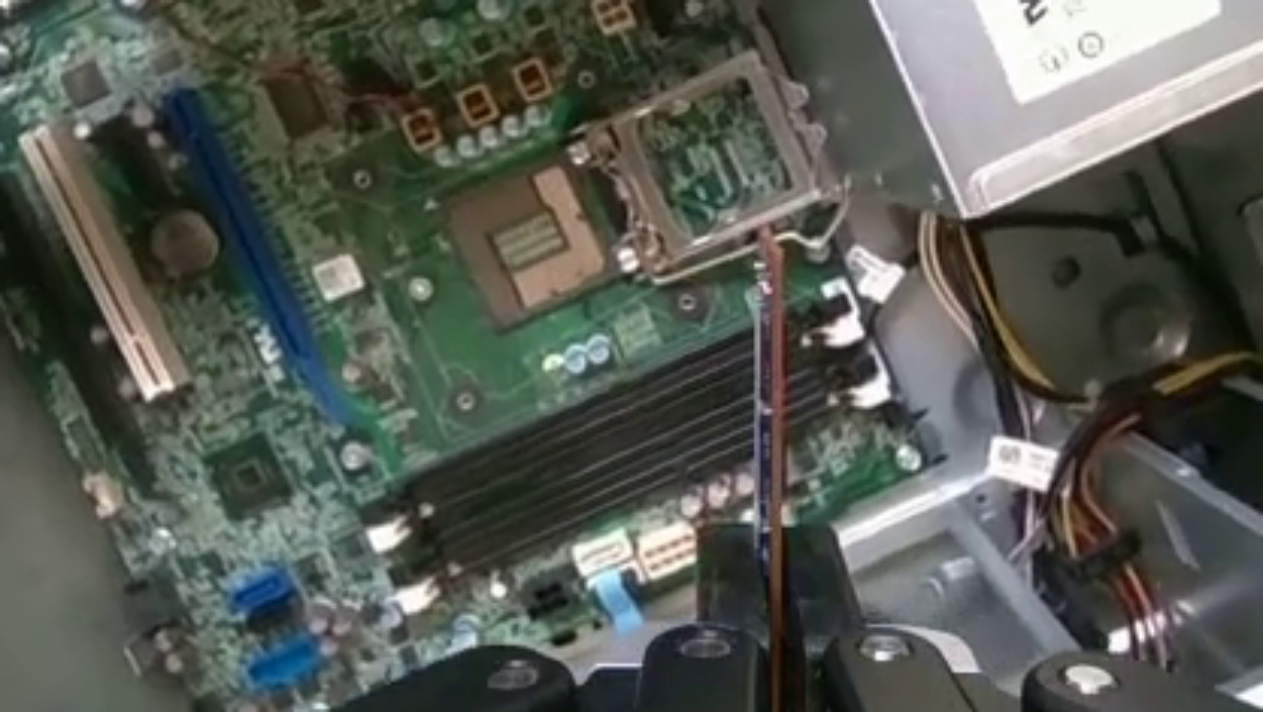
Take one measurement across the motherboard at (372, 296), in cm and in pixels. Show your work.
Actual size ≈ 24.6 cm
Opposite edges: (62, 433), (800, 109)
Apparent size = √((800 - 62)² + (433 - 109)²) = 806 px
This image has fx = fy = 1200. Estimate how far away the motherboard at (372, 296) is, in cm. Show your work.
Distance = focal length · actual size / apparent size = 1200 · 24.6 / 806 = 36.6 cm
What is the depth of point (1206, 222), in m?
0.372
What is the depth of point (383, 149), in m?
0.363
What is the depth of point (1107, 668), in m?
0.111
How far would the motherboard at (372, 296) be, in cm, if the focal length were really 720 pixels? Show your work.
Distance = focal length · actual size / apparent size = 720 · 24.6 / 806 = 22.0 cm
